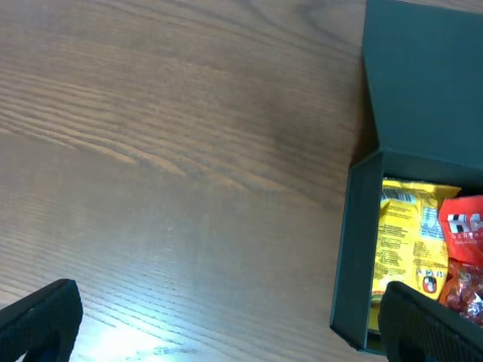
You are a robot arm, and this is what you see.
In the image, does the gripper appear to the left of the box at (461, 119)?
A. No B. Yes
-> B
To get the box at (461, 119) to the yellow packet at (411, 261), which way does it have to go in the frame: down or up?
A. down B. up
-> A
Spatially speaking, is the gripper on the right-hand side of the yellow packet at (411, 261)?
A. No B. Yes
-> A
